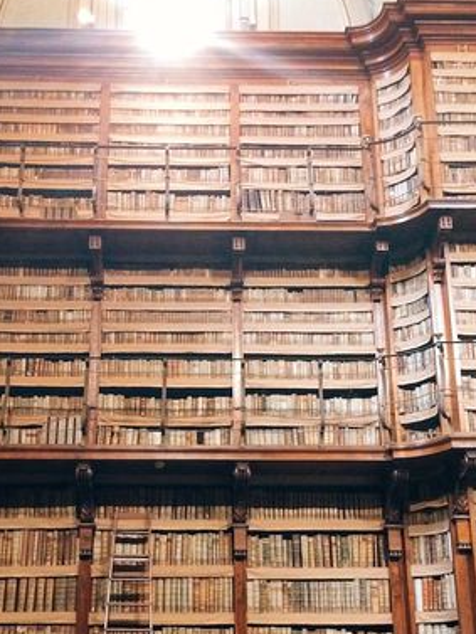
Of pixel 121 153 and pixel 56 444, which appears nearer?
pixel 56 444

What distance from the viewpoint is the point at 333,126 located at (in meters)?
6.85

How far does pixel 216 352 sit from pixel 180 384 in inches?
13.8

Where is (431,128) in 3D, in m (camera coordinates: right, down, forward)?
(1.40, -1.35, 6.46)

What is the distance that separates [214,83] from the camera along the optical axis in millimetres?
6964

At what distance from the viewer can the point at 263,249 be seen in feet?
20.9

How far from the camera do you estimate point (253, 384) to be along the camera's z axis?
596 centimetres

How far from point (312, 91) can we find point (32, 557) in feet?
13.5

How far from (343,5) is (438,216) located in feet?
9.53

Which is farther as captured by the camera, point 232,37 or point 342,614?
point 232,37

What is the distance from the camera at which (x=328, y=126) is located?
6.85 metres

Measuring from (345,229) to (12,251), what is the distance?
7.90ft

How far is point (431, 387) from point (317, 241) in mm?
1330

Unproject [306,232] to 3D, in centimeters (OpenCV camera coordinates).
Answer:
(48, -58, 617)

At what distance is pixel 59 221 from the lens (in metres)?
6.09

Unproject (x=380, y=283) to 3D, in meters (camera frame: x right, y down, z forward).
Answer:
(1.03, -0.24, 6.34)

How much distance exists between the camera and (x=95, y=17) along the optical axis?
25.5 ft

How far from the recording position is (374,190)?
6574 mm

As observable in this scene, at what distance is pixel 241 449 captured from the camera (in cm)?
550

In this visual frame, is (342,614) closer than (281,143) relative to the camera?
Yes

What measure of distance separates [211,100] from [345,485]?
3184 mm
